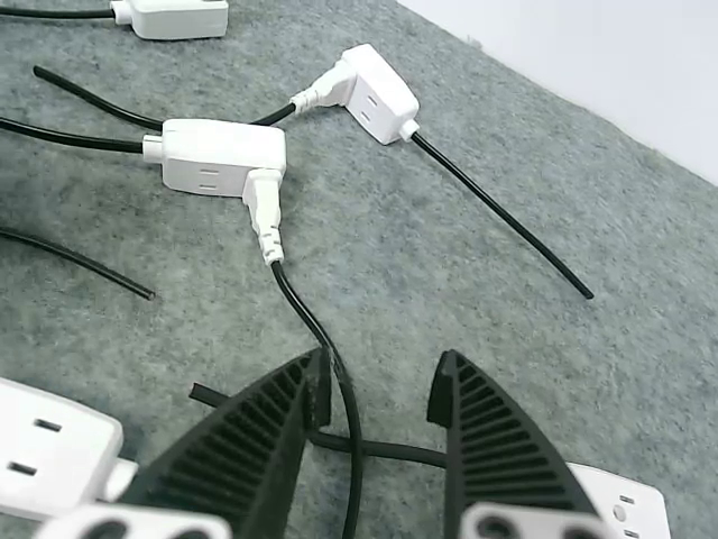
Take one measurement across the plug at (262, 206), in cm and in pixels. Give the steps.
Actual size ≈ 3.8 cm
Opposite edges: (261, 168), (264, 260)
Size in pixels = sqrt((264 - 261)^2 + (260 - 168)^2) = 92 px
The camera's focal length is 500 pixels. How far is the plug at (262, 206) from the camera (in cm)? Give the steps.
Distance = focal length * actual size / size in pixels = 500 * 3.8 / 92 = 20.7 cm
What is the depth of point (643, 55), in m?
0.357
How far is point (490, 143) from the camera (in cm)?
32.7
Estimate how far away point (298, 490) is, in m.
0.172
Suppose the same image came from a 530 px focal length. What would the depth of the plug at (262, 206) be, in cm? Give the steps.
Distance = focal length * actual size / size in pixels = 530 * 3.8 / 92 = 21.9 cm
